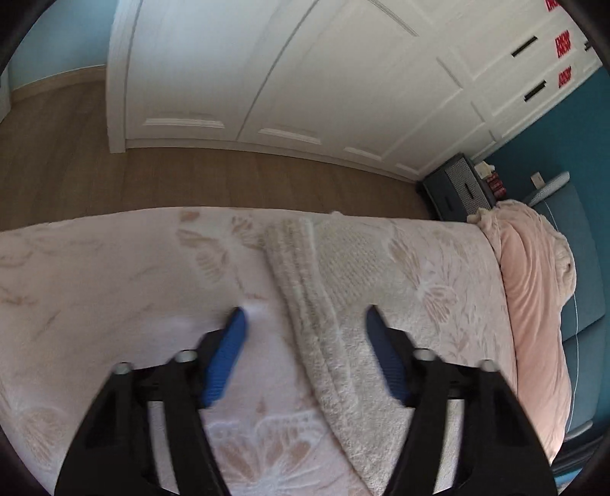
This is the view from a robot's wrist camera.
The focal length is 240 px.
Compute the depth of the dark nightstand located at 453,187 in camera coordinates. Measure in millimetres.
roughly 1202 millimetres

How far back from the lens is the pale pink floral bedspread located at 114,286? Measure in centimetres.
roughly 8.4 centimetres

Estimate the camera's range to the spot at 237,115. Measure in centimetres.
roughly 63.1 centimetres

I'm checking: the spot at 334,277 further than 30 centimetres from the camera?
no

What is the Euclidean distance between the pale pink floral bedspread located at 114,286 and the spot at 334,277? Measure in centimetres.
roughly 13.1 centimetres

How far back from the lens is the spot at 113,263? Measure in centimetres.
roughly 9.0 centimetres

